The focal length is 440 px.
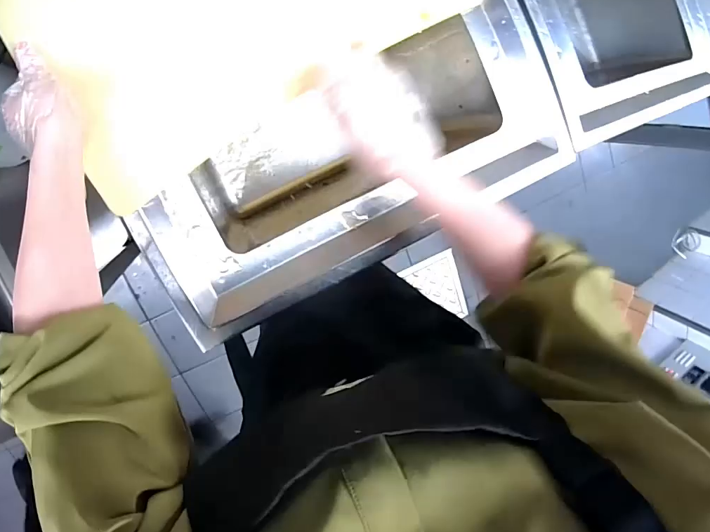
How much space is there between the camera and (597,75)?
80.0cm

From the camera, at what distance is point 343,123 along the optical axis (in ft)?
1.148

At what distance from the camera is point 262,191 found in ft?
2.290

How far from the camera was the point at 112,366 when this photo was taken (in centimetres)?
23.5

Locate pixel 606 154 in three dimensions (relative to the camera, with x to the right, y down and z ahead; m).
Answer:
(1.000, -0.451, 1.478)

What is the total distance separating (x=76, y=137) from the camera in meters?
0.291

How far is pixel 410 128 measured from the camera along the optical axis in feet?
1.173

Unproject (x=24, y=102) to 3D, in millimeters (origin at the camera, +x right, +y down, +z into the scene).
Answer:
(-268, -139, 261)

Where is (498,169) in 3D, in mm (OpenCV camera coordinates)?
(162, -109, 464)

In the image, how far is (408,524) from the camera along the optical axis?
18.3cm

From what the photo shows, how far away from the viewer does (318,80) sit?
0.354 meters

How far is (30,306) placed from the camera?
0.721 feet

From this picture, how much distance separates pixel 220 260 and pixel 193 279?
0.034 meters
